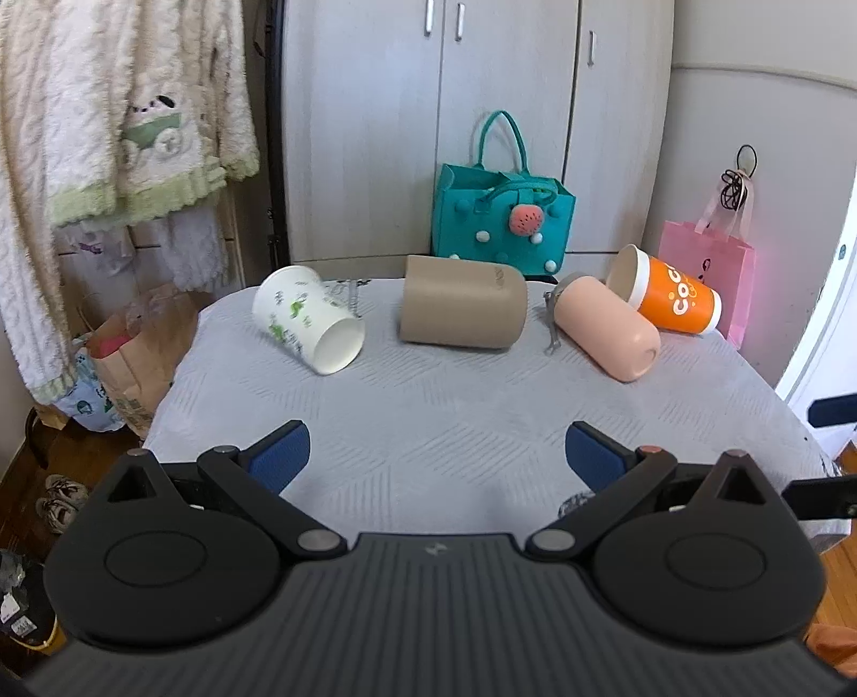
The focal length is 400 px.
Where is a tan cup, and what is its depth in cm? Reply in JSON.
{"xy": [456, 301], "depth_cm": 31.6}
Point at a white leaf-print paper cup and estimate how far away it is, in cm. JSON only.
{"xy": [293, 306], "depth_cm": 29.6}
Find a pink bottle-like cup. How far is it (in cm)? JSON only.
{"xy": [617, 337], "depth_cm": 31.2}
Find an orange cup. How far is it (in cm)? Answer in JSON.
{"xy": [674, 301], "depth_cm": 37.6}
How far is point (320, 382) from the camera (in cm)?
30.1
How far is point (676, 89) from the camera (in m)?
0.865
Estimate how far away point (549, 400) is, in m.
0.301
